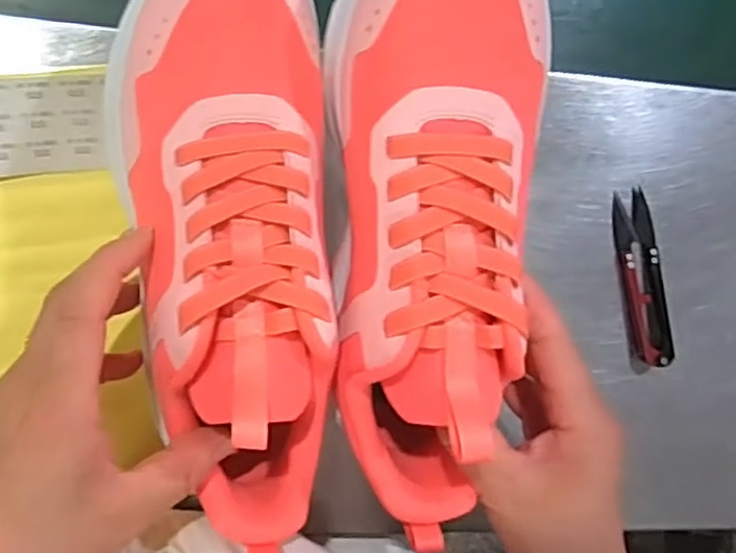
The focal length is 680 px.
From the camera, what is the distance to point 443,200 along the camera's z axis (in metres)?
0.251

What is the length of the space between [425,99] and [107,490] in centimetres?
18.1

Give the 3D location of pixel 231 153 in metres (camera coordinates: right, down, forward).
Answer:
(-0.054, -0.048, 0.256)

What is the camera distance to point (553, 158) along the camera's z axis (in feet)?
1.790

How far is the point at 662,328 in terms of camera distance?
43.0 centimetres

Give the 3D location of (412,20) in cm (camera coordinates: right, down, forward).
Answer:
(1.6, -9.5, 24.4)

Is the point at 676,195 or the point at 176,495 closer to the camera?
the point at 176,495

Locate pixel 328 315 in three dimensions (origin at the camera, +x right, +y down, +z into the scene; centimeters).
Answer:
(-1.6, 1.4, 25.8)

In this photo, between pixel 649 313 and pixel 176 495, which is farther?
pixel 649 313

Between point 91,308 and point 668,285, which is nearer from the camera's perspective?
point 91,308

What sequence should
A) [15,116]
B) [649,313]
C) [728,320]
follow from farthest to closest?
1. [728,320]
2. [649,313]
3. [15,116]

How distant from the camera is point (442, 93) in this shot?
248 millimetres

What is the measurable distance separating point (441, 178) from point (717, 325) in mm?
329

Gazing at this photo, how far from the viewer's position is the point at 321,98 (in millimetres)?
283

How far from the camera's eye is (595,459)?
29.8cm

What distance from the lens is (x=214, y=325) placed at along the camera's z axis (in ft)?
0.808

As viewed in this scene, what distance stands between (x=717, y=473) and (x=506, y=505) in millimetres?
282

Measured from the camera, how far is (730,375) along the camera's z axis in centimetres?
49.9

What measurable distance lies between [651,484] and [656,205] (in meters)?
0.204

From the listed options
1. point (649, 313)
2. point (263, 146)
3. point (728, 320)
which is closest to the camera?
point (263, 146)

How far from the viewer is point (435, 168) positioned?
0.826 feet

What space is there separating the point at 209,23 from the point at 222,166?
0.059m

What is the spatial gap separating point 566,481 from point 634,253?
0.583ft
